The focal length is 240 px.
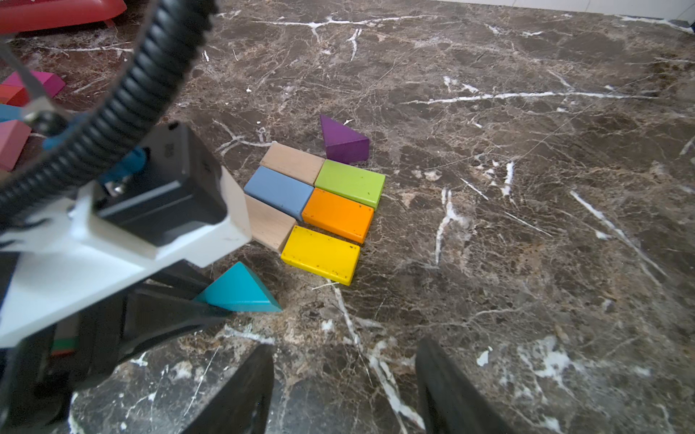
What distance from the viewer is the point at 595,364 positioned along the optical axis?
0.167 meters

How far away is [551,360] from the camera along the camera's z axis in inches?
6.66

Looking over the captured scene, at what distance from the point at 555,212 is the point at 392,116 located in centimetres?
17.8

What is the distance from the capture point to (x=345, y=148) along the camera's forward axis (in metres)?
0.231

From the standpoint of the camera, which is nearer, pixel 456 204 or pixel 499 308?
pixel 499 308

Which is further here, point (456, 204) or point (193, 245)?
point (456, 204)

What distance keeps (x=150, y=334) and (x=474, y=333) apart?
20.2cm

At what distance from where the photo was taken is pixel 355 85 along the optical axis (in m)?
0.301

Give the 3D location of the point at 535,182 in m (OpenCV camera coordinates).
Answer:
(0.178, -0.029, 0.230)

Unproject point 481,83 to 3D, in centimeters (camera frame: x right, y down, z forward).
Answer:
(16.2, -14.8, 29.2)

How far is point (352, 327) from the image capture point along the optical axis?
0.606 feet

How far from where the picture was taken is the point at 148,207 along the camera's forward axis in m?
0.077

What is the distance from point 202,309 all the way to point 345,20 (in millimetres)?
399

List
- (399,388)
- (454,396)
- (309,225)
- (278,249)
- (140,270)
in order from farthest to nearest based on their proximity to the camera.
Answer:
(309,225), (278,249), (399,388), (140,270), (454,396)

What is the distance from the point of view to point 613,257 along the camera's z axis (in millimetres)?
196

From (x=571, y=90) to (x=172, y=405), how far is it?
0.472 metres

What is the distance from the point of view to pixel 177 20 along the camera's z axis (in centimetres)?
4.4

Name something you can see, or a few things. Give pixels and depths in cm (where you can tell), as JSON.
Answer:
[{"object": "bare wooden brick", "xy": [269, 225], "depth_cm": 20.9}, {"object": "toaster", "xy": [56, 11]}]
